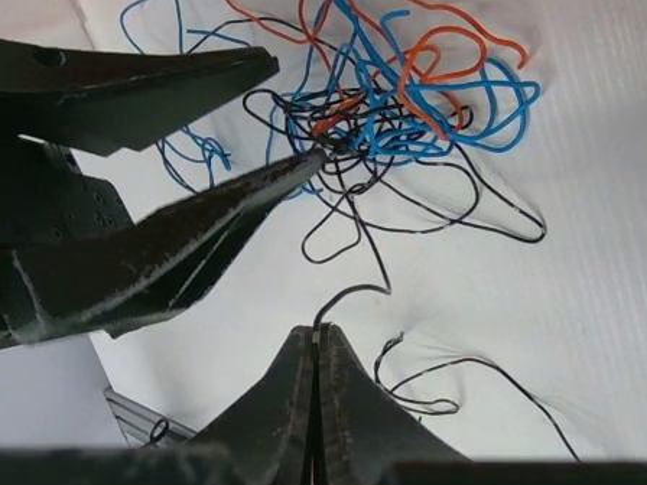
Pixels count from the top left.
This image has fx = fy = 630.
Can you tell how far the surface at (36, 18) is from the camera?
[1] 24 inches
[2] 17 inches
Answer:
[2] 17 inches
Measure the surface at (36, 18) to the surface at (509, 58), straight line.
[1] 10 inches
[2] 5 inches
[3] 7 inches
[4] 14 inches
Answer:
[4] 14 inches
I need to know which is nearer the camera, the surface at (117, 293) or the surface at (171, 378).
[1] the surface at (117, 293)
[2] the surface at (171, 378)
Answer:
[1] the surface at (117, 293)
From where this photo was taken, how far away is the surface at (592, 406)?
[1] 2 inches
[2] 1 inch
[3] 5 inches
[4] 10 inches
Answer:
[4] 10 inches
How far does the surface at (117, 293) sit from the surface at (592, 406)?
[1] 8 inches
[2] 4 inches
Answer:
[1] 8 inches
